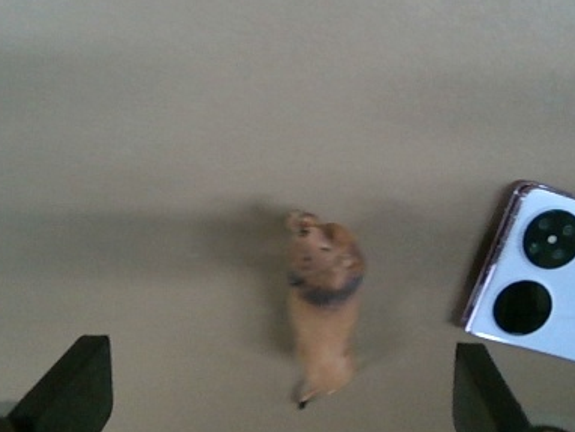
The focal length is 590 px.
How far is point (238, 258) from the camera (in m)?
0.298
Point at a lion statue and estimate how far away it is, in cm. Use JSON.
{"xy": [324, 309], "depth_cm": 24.4}
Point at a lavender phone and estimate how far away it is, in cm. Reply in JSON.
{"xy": [559, 276], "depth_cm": 29.6}
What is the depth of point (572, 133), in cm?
29.4
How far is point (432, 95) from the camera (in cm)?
28.5
